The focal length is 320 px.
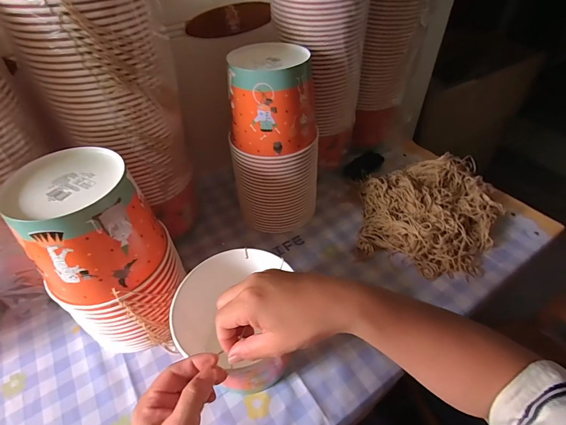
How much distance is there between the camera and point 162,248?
0.45 m

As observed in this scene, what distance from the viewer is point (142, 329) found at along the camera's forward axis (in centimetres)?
45.4

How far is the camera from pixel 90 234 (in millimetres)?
345

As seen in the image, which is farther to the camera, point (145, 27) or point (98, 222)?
point (145, 27)

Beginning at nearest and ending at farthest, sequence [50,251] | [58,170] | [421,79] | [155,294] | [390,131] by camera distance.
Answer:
[50,251]
[58,170]
[155,294]
[390,131]
[421,79]

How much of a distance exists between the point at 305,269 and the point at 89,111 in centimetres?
41.7

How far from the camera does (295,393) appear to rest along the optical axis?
0.45 metres

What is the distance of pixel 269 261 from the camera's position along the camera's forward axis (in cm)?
44.4

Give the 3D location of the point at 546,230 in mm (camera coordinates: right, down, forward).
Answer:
(546, 38, 668)

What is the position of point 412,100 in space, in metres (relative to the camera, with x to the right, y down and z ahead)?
(0.467, -0.404, 1.161)

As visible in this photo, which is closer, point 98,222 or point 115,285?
point 98,222

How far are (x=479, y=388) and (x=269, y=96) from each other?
1.389 ft

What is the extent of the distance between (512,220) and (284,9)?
2.033 feet

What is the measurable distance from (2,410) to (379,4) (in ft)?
2.95

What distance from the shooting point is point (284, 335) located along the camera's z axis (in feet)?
0.86

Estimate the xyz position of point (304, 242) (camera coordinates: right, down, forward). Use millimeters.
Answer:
(43, 60, 645)

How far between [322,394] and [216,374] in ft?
0.69

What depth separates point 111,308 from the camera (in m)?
0.41

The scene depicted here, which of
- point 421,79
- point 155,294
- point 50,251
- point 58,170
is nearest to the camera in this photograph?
point 50,251

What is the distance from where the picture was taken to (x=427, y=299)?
55.8 cm

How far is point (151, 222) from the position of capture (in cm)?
42.3

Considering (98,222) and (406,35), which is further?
(406,35)

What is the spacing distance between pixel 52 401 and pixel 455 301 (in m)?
0.63
